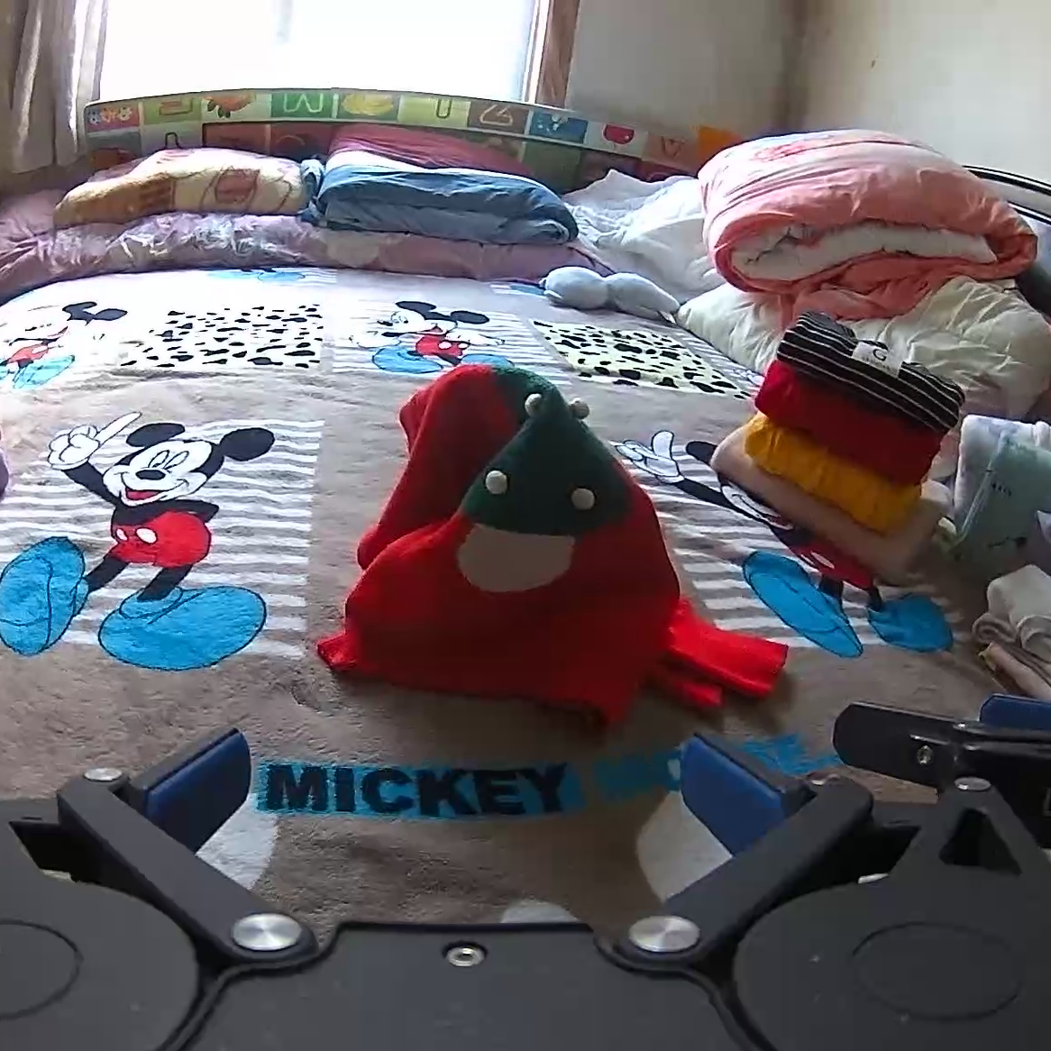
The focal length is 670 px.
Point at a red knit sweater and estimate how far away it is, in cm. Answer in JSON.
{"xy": [518, 614], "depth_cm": 38.9}
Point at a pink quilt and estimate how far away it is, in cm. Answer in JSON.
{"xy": [861, 226], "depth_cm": 82.3}
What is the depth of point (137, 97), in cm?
125.2
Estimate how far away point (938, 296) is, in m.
0.79
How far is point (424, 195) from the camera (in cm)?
123.1
